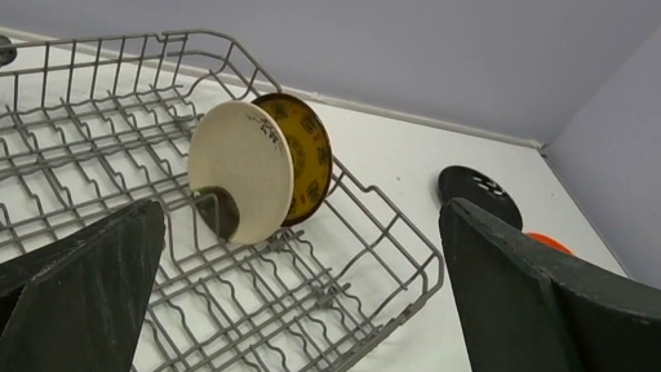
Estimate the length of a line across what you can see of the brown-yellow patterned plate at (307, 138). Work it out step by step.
True span ≈ 13.3 cm
Edges: (284, 94), (313, 212)
Span in pixels = √((313 − 284)² + (212 − 94)²) = 122 px
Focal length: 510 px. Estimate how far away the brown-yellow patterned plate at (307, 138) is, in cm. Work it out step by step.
Distance = focal length × true span / span in pixels = 510 × 13.3 / 122 = 55.6 cm
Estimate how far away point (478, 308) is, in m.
0.119
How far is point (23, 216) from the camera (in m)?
0.474
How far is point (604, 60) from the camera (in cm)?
94.4
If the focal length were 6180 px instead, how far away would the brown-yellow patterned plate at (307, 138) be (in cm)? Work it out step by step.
Distance = focal length × true span / span in pixels = 6180 × 13.3 / 122 = 673.7 cm
